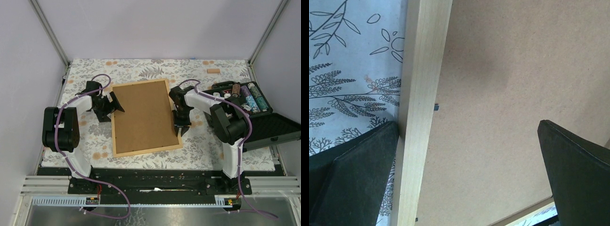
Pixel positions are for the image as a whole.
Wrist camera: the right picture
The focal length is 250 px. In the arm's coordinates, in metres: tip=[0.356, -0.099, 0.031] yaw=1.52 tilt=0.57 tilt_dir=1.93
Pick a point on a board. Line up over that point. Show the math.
Board: pixel (548, 55)
Going straight down, the gripper lands at: (456, 106)
Gap right in the image ≈ 0.077 m
Gap up in the image ≈ 0.018 m
Image right, in the arm's axes = (cos(yaw), sin(yaw)) = (cos(1.52), sin(1.52)) = (0.051, 0.999)
Image up, in the arm's axes = (-sin(yaw), cos(yaw)) = (-0.999, 0.051)
Move = gap right × image right + gap up × image up = 0.077 × (0.051, 0.999) + 0.018 × (-0.999, 0.051) = (-0.014, 0.078) m
Target = tip + move = (0.356, -0.099) + (-0.014, 0.078) = (0.342, -0.021) m
Distance to move = √((-0.014)² + 0.078²) = 0.079 m
Lined up already (within 0.02 m)? 0.079 ≥ 0.02, so no
